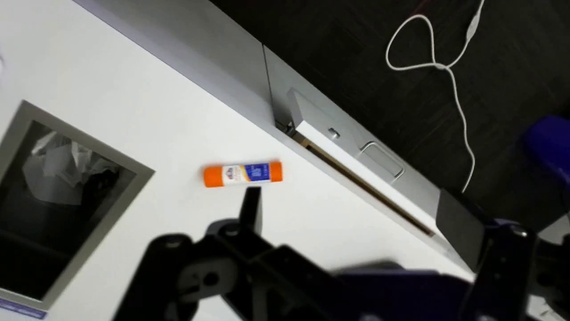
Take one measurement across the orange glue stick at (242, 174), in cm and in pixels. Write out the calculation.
Physical size ~ 10.7 cm
Edges: (204, 177), (281, 171)
Size in the image = sqrt((281 - 204)**2 + (177 - 171)**2) = 77 px
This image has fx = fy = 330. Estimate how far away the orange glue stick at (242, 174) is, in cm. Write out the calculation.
Distance = focal length * physical size / size in the image = 330 * 10.7 / 77 = 45.9 cm
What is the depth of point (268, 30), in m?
1.25
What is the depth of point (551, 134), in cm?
155.7
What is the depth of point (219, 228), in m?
0.12
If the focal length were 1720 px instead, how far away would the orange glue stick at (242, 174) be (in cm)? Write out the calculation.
Distance = focal length * physical size / size in the image = 1720 * 10.7 / 77 = 239.0 cm
